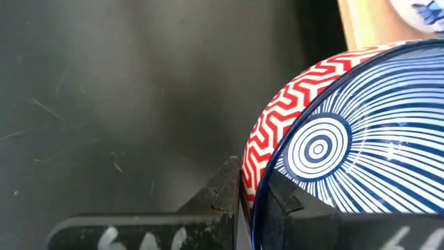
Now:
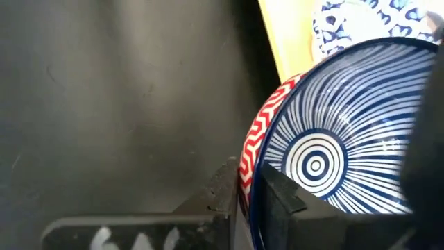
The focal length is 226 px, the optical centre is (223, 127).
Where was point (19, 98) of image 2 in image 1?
[54, 26]
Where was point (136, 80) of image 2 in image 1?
[172, 11]
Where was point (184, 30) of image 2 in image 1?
out of view
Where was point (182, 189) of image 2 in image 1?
[225, 130]
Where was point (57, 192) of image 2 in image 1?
[101, 127]
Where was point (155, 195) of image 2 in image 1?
[198, 135]
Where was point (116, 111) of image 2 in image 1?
[153, 44]
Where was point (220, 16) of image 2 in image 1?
out of view
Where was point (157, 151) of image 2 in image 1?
[197, 89]
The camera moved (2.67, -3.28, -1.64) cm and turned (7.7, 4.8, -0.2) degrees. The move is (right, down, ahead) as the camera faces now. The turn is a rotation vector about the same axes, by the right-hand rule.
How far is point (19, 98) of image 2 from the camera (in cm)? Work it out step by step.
Same point in image 1: (54, 26)
Lens distortion: small
Without the rotation = (54, 26) rotated by (-7.7, -4.8, 0.2) degrees = (33, 55)
Disparity in y = 55 - 98 = -43 px
Pixels from centre = 55 - 127 = -72 px
Depth = (focal length * move down - pixels from centre * move ahead) / disparity = (226 * (-3.28) - (-72) * (-1.64)) / (-43) = (-741.28 - 118.08) / (-43) = -859.36 / (-43) = 20.0 cm
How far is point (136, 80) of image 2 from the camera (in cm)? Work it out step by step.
Same point in image 1: (172, 11)
Lens distortion: small
Without the rotation = (172, 11) rotated by (-7.7, -4.8, 0.2) degrees = (156, 45)
Disparity in y = 45 - 80 = -35 px
Pixels from centre = 45 - 127 = -82 px
Depth = (focal length * move down - pixels from centre * move ahead) / disparity = (226 * (-3.28) - (-82) * (-1.64)) / (-35) = (-741.28 - 134.48) / (-35) = -875.76 / (-35) = 25.0 cm
